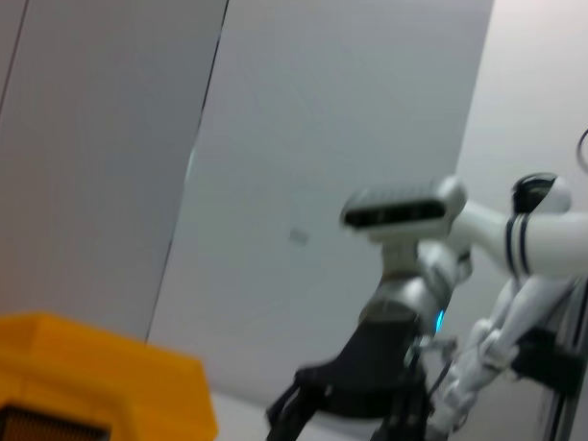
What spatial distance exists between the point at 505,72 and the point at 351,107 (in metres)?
1.83

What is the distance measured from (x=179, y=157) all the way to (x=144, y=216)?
114 mm

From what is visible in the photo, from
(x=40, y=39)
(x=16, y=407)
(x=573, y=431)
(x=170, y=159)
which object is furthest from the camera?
(x=573, y=431)

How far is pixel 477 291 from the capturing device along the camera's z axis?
2449mm

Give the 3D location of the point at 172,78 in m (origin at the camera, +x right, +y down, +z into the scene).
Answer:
(-0.169, -0.198, 0.814)

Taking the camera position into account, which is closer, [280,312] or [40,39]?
[40,39]

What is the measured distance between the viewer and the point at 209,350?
90.0 cm

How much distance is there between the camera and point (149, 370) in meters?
0.56

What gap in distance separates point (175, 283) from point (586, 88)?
212.3 centimetres

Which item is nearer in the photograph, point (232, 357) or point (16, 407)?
point (16, 407)

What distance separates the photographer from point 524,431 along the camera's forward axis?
7.911 ft

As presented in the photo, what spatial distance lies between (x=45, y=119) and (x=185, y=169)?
13.00 inches

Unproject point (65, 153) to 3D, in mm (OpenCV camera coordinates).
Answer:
(-246, -73, 631)

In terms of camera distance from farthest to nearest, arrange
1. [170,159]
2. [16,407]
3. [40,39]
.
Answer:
[170,159], [40,39], [16,407]

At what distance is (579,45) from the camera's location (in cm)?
242.4

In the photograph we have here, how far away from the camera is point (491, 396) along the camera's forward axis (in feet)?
8.03

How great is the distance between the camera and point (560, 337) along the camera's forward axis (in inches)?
76.25

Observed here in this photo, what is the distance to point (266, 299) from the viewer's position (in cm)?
88.8

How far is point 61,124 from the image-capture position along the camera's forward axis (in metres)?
0.61

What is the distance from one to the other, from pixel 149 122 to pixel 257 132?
0.18 meters

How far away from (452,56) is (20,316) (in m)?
0.66

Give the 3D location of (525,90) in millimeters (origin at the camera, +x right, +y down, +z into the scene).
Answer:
(948, -534, 2448)

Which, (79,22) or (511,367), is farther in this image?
(511,367)
